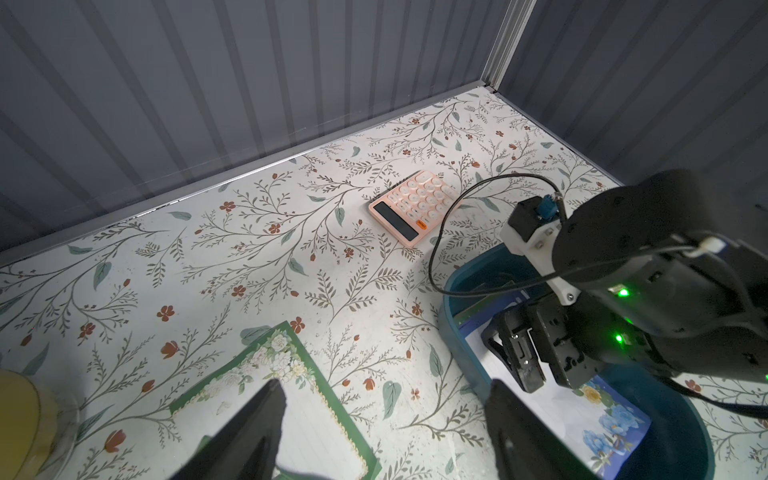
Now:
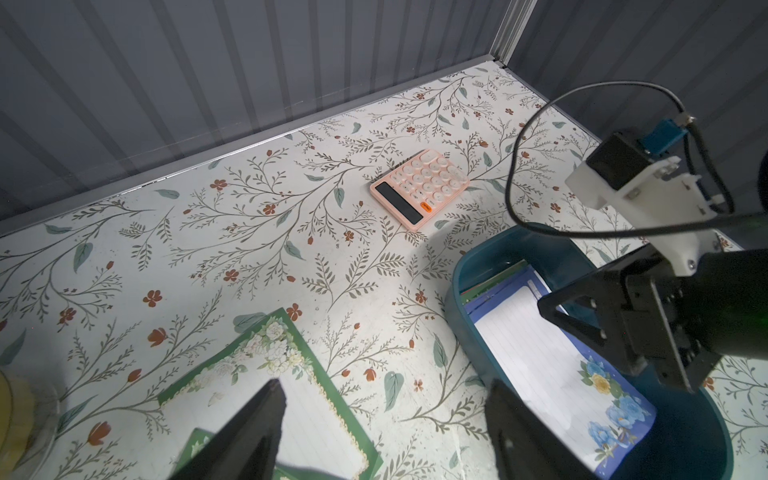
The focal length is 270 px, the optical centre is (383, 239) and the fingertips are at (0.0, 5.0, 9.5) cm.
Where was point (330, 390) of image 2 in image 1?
[331, 399]
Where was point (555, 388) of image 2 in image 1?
[546, 399]
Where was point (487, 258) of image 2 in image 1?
[480, 272]
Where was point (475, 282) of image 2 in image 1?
[468, 295]
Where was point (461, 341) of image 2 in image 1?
[454, 353]
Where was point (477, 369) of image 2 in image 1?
[469, 380]
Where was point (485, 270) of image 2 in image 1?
[477, 284]
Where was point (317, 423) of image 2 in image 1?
[318, 430]
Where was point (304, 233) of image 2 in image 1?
[306, 250]
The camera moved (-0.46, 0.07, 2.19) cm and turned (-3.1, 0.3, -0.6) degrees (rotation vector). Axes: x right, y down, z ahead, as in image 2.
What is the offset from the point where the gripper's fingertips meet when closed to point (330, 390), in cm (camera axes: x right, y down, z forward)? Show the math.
Same point in image 1: (331, 399)
Lens distortion: small
Corrected for the turn = (331, 399) rotated by (3.1, -0.3, 0.6) degrees = (330, 379)
Parallax in y = 379 − 390 = -11 px
Pixels from centre = 379 − 239 = 140 px
Depth = (focal length × move down − pixels from centre × move ahead) ÷ parallax = (270 × 0.07 − 140 × 2.19) ÷ (-11) = (18.9 − 306.6) ÷ (-11) = -287.7 ÷ (-11) = 26.2 cm
Right of the camera ≈ -5.1 cm
Down from the camera ≈ 13.7 cm
Offset = (right, down, depth) − fingertips = (-5.1, 13.7, 26.2) − (0.0, 5.0, 9.5) = (-5.1, 8.7, 16.7) cm
If I closed now, would that point be between the fingertips? no
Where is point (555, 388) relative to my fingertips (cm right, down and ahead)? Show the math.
Same point in image 1: (546, 399)
Lens distortion: small
Corrected for the turn = (546, 399) rotated by (3.1, -0.3, 0.6) degrees = (538, 381)
Parallax in x = 538 − 555 = -17 px
Pixels from centre = 538 − 383 = 155 px
Depth = (focal length × move right − pixels from centre × move ahead) ÷ parallax = (270 × (-0.46) − 155 × 2.19) ÷ (-17) = (-124.2 − 339.45) ÷ (-17) = -463.65 ÷ (-17) = 27.3 cm
Right of the camera ≈ 17.5 cm
Down from the camera ≈ 14.2 cm
Offset = (right, down, depth) − fingertips = (17.5, 14.2, 27.3) − (0.0, 5.0, 9.5) = (17.5, 9.2, 17.8) cm
If I closed now, would that point be between the fingertips? no
